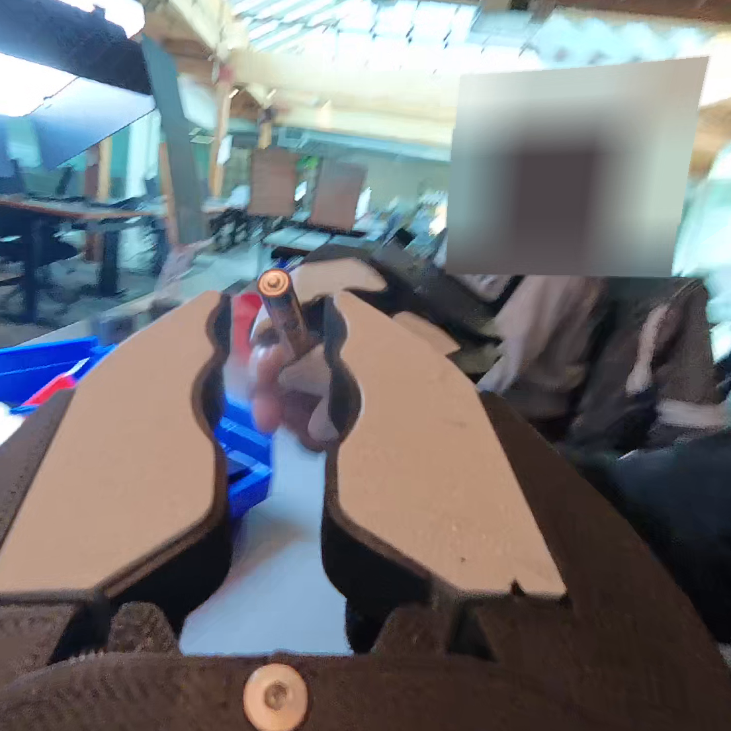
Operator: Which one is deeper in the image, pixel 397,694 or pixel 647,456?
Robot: Pixel 647,456.
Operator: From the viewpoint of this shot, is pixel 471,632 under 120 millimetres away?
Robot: Yep.
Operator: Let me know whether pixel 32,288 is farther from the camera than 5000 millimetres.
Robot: Nope.
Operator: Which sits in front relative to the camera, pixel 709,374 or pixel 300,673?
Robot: Pixel 300,673.
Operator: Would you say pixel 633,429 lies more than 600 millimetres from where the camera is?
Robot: Yep.
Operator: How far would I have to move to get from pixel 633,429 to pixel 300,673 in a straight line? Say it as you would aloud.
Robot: One thousand two hundred twenty-eight millimetres.
